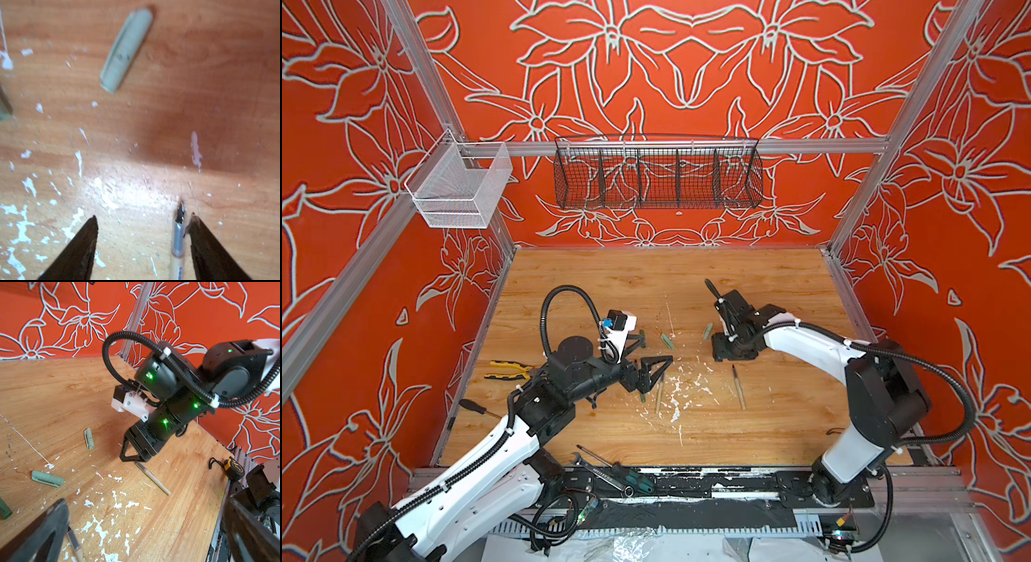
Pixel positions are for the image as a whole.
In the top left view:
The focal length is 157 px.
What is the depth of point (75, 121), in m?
0.137
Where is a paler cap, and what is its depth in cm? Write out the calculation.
Pixel: (126, 51)
Endpoints: (114, 43), (136, 54)
Size in pixels = sqrt((136 - 114)^2 + (54 - 43)^2) = 25 px
Physical size: about 1.8 cm
Distance from the camera = focal length * physical size / size in pixels = 157 * 1.8 / 25 = 11.3 cm
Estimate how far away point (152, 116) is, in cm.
12.9
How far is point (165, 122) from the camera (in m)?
0.129
